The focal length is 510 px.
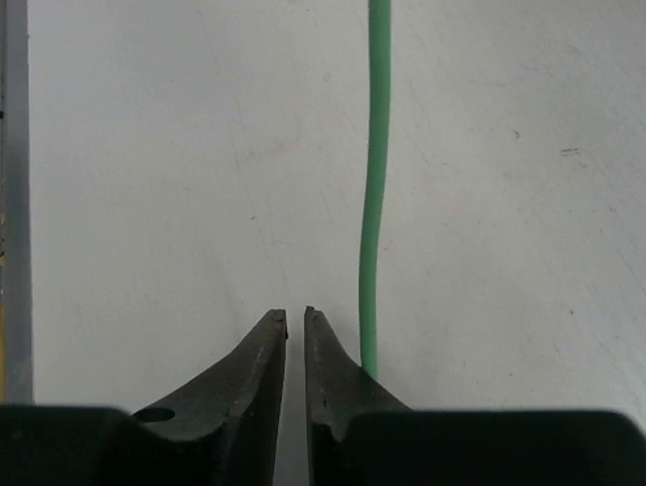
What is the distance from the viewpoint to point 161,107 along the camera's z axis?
0.736 ft

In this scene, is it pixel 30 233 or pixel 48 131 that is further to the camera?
pixel 48 131

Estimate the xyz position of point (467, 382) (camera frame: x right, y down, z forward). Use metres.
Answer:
(0.043, 0.042, 0.152)

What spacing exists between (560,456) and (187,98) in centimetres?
22.0

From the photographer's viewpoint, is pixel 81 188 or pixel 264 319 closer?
pixel 264 319

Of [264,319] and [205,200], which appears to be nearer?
[264,319]

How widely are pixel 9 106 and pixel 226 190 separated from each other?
136mm

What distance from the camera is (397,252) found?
0.574 feet

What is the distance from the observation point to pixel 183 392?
0.278 ft

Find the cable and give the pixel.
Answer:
(376, 141)

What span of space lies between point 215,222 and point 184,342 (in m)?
0.047

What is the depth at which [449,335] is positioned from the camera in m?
0.159

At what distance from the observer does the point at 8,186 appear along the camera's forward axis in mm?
222

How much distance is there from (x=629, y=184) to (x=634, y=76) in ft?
0.162

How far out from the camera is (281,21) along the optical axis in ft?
0.784

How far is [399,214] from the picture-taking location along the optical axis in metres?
0.182

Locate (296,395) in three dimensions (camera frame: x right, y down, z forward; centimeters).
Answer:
(-0.8, 4.8, 15.8)

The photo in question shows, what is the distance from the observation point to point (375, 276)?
0.556ft
